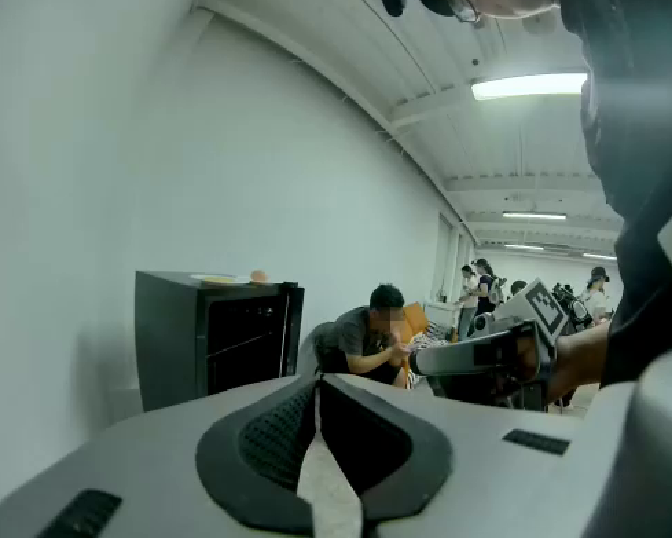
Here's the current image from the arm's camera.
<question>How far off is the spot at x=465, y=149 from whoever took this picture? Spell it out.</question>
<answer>two hundred thirty-five centimetres</answer>
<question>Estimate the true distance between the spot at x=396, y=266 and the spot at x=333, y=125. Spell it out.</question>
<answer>one hundred sixty-four centimetres</answer>
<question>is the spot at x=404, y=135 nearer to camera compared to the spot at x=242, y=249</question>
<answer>no</answer>
